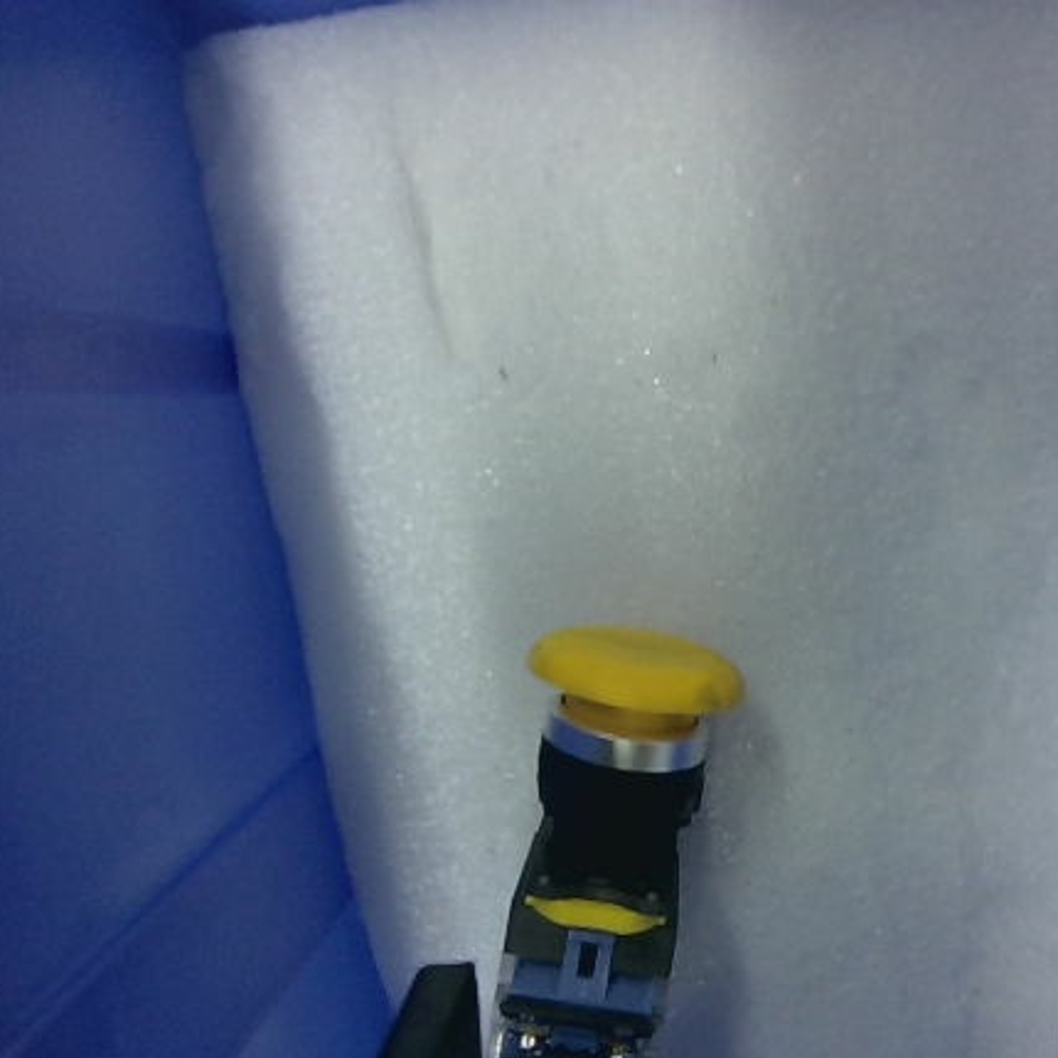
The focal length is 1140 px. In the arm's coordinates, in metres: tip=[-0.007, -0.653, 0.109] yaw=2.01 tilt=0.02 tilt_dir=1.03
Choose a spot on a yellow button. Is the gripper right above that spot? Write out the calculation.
Yellow button: at (608, 850)
Spot straight below the gripper: (739, 838)
Gap right in the picture ≈ -0.023 m
Gap up in the picture ≈ 0.009 m
Picture right, in the arm's axes = (cos(yaw), sin(yaw)) = (cos(2.01), sin(2.01)) = (-0.425, 0.905)
Picture up, in the arm's axes = (-sin(yaw), cos(yaw)) = (-0.905, -0.425)
Move = gap right * picture right + gap up * picture up = -0.023 * (-0.425, 0.905) + 0.009 * (-0.905, -0.425) = (0.002, -0.025) m
Goal = tip + move = (-0.007, -0.653) + (0.002, -0.025) = (-0.005, -0.678) m
Length of the move = sqrt(0.002^2 + (-0.025)^2) = 0.025 m
Lined up (within 0.02 m)? 0.025 >= 0.02, so no
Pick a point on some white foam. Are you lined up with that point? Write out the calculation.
White foam: at (872, 372)
Spot straight below the gripper: (739, 838)
Gap right in the picture ≈ 0.026 m
Gap up in the picture ≈ 0.091 m
Picture right, in the arm's axes = (cos(yaw), sin(yaw)) = (cos(2.01), sin(2.01)) = (-0.425, 0.905)
Picture up, in the arm's axes = (-sin(yaw), cos(yaw)) = (-0.905, -0.425)
Move = gap right * picture right + gap up * picture up = 0.026 * (-0.425, 0.905) + 0.091 * (-0.905, -0.425) = (-0.093, -0.015) m
Goal = tip + move = (-0.007, -0.653) + (-0.093, -0.015) = (-0.100, -0.668) m
Length of the move = sqrt((-0.093)^2 + (-0.015)^2) = 0.094 m
Lined up (within 0.02 m)? 0.094 >= 0.02, so no
